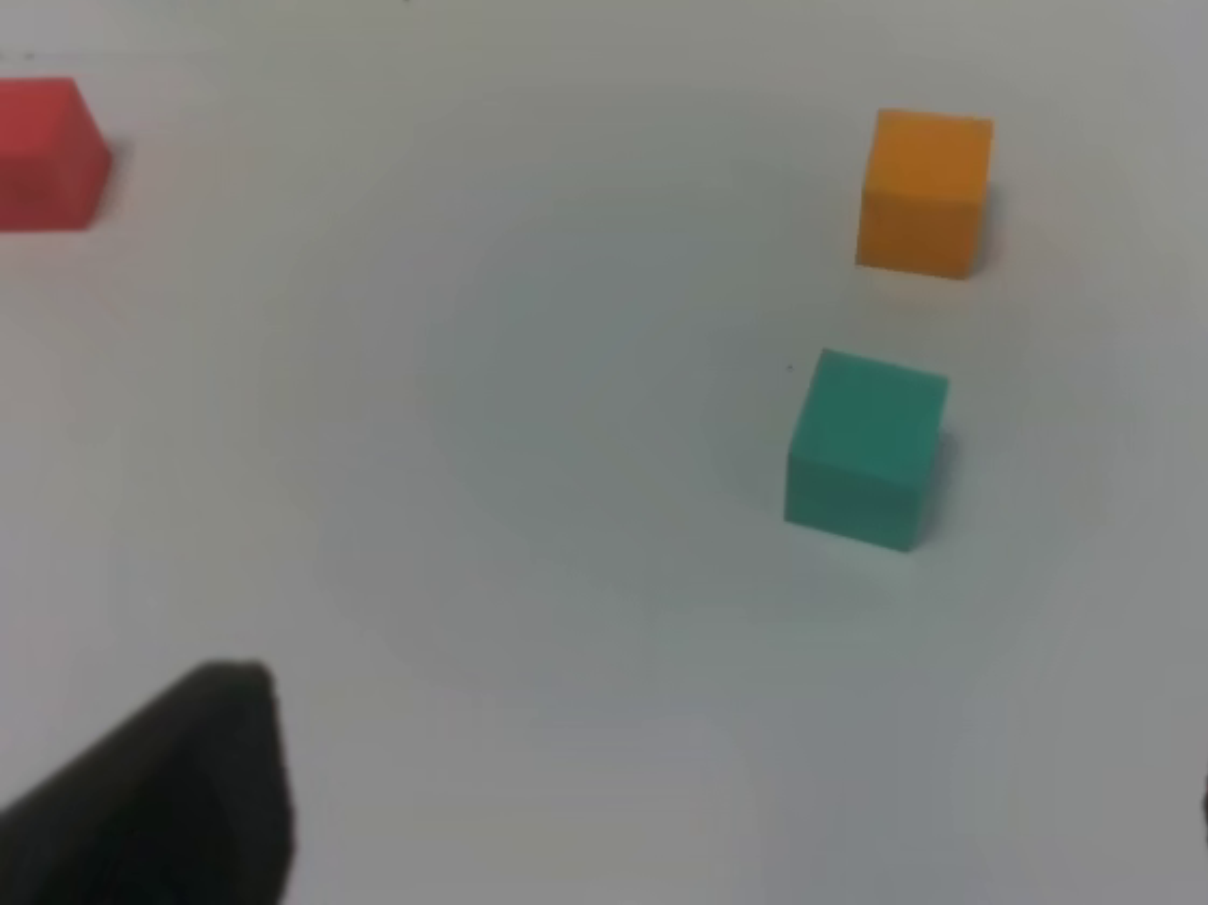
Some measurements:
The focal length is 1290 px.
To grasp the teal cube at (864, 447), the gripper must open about 1.6 inches.
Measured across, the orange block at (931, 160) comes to 1.6 inches.
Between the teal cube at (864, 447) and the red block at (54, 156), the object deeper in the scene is the red block.
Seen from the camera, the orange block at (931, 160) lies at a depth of 17.6 inches.
